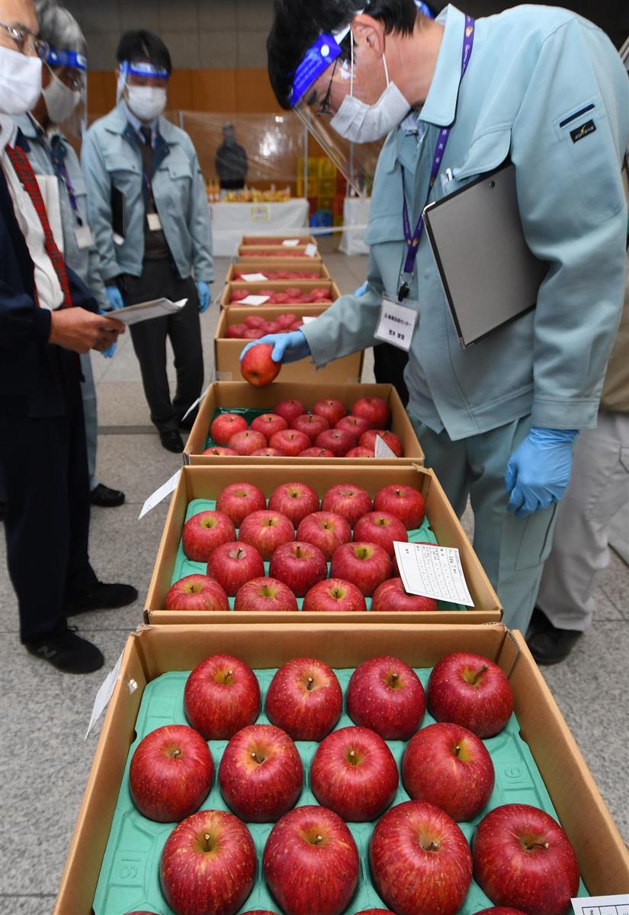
- Estimate the camera's range to the work trousers at (492,517). I need it in metres. A rough figure will do.
= 1.5
- Could you check which is nearer to the camera, the man wearing face shield at (151,227) or the purple lanyard at (436,164)?
= purple lanyard
- depth from camera for the white face mask at (370,115)
I need it in metres. A rough figure will do.
= 1.3
- I'm trying to figure out if the surface at (145,276) or the black clipboard at (483,255) is closer to the camera. Which?
= black clipboard at (483,255)
